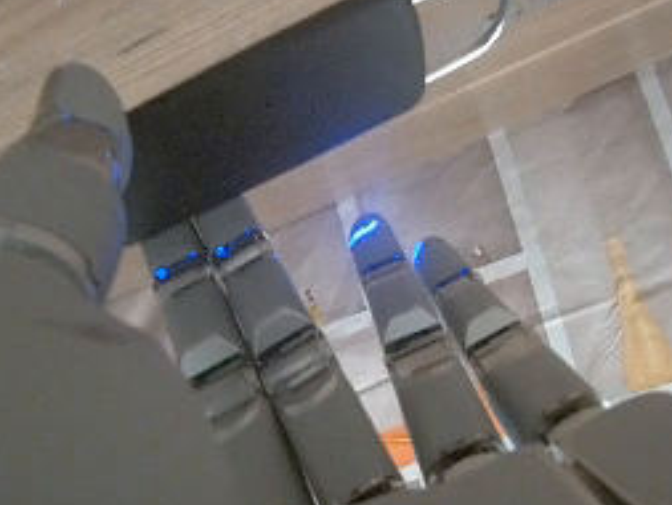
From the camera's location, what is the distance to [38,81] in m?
0.270

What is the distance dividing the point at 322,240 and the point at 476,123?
7.38 inches

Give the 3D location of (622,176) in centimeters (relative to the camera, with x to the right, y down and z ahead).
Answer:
(29.2, -6.7, 60.9)

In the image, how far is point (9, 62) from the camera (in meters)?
0.253

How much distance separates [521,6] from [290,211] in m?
0.302

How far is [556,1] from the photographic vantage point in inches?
15.50

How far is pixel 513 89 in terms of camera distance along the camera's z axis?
526 millimetres

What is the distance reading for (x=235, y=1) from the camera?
0.271 m

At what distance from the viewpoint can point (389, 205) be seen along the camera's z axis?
651mm

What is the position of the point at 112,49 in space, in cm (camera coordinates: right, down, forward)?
(-9.3, -7.6, 27.0)

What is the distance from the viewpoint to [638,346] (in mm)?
581

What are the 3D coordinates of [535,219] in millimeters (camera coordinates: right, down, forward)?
(208, -28, 621)

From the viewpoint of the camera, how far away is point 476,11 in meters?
0.365

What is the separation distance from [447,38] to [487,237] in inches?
10.98

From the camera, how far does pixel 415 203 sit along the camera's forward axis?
0.647 m
